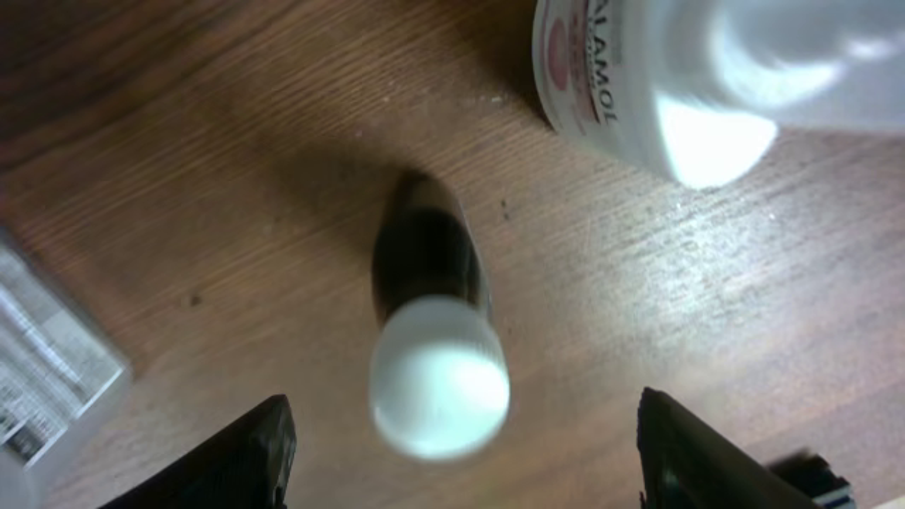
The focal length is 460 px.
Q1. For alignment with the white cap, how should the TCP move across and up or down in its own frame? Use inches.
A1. left by 0.1; up by 0.4

